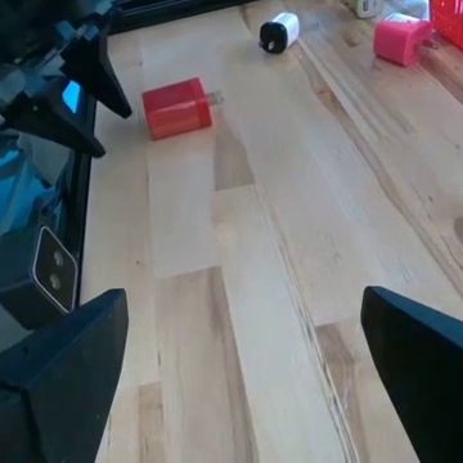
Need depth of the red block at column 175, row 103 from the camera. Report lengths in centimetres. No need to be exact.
36 cm

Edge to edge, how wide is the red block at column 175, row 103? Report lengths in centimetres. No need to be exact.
6 cm

